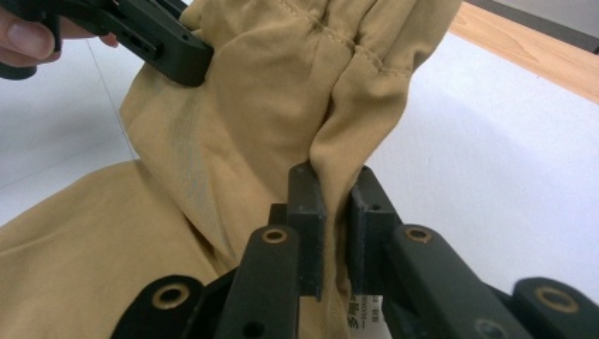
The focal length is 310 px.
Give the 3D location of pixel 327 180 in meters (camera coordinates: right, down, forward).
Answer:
(0.008, 0.003, 0.086)

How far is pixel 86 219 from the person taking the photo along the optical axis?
173mm

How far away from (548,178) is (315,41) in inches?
7.49

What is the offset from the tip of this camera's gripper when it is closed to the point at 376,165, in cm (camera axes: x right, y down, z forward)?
(4.3, -0.9, 9.4)

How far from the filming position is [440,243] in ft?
0.221

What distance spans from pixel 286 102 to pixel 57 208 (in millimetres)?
163

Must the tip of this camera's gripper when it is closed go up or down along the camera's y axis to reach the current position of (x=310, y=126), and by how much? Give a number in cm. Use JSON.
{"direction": "up", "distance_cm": 1.9}

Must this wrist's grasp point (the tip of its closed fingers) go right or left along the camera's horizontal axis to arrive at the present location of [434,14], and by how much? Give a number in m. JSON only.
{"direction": "right", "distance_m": 0.026}

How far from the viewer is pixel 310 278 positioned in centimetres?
7.6

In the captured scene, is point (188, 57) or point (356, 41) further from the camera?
point (188, 57)

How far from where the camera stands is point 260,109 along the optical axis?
97 mm

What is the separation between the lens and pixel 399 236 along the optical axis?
70mm

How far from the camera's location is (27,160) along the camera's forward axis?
234mm

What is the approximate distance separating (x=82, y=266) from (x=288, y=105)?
13.9 cm

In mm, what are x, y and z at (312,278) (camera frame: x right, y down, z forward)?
(3, 27, 77)

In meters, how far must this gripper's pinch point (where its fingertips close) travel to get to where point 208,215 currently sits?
0.051

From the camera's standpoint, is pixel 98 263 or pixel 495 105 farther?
pixel 495 105

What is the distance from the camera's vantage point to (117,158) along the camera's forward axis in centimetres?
22.8

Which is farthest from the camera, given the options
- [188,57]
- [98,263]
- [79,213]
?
[79,213]

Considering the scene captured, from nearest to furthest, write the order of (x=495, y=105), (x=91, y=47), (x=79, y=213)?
(x=79, y=213), (x=495, y=105), (x=91, y=47)

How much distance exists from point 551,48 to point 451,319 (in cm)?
37.0

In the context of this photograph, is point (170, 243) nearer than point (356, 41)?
No

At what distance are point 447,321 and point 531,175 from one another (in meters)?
0.193

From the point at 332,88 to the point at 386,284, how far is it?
53 mm

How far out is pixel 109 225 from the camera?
0.171m

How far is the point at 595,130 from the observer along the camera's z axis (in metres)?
0.211

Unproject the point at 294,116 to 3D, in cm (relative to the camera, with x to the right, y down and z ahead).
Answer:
(-0.1, -1.6, 9.2)
